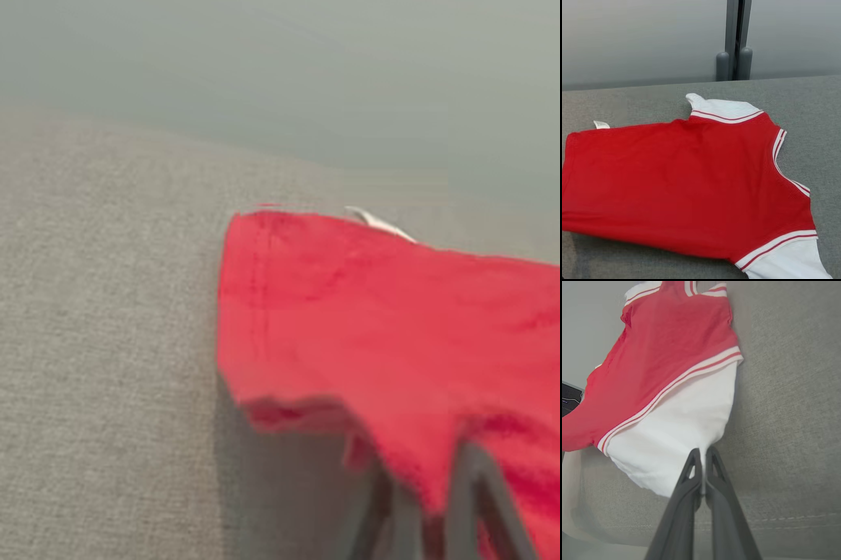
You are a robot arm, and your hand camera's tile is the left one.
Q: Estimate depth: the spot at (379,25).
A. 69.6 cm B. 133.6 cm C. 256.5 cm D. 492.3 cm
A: A.
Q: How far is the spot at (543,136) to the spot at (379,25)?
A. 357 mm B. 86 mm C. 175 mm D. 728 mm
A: C.
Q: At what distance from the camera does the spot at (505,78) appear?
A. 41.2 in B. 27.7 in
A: B.
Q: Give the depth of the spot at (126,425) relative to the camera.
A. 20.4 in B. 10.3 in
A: B.
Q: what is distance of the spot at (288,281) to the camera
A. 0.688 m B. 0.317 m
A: B.
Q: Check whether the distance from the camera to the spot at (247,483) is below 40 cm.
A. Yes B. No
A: A.
